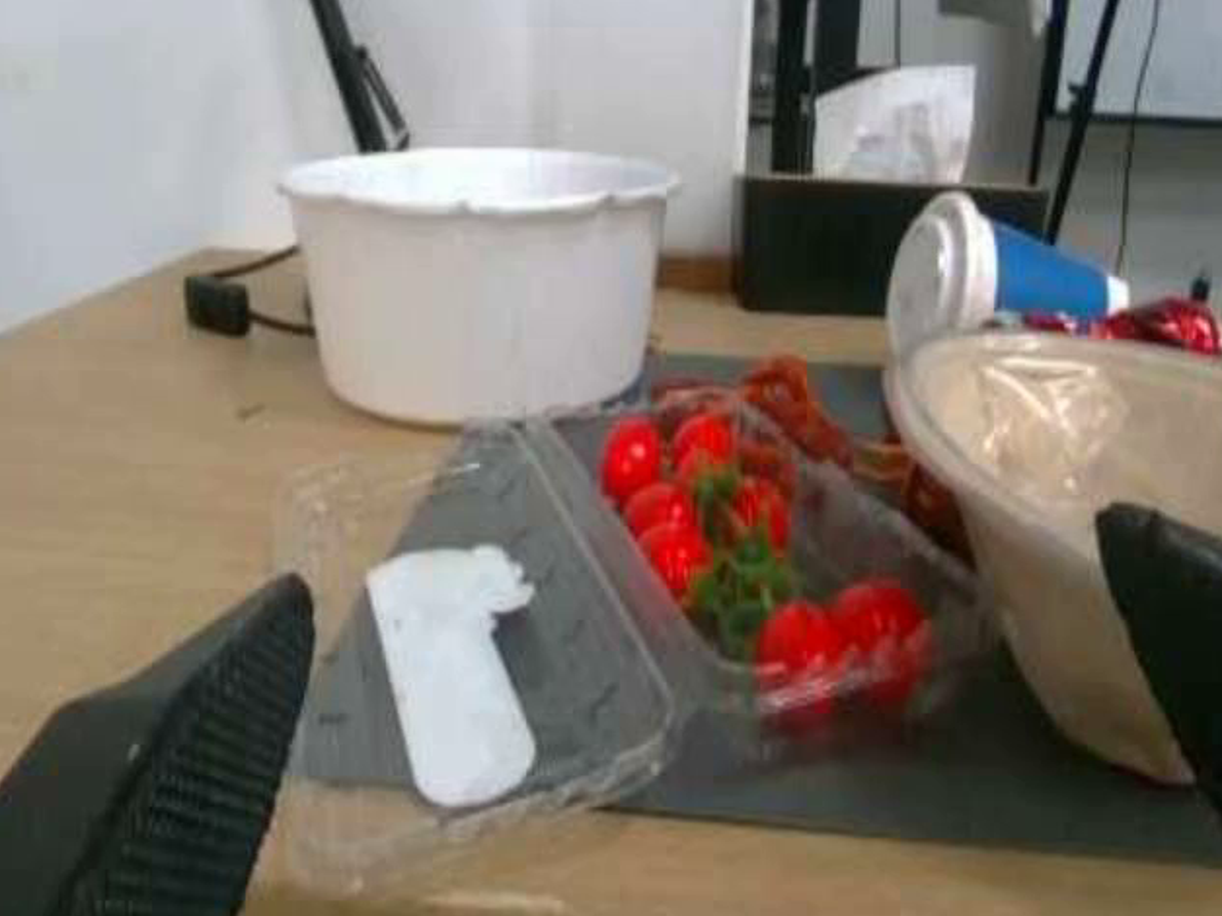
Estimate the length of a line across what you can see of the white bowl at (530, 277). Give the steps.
Real size ≈ 18.5 cm
Endpoints: (311, 298), (655, 266)
Size in pixels = √((655 - 311)² + (298 - 266)²) = 345 px
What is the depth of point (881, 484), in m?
0.41
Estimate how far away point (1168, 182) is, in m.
2.81
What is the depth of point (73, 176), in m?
0.88
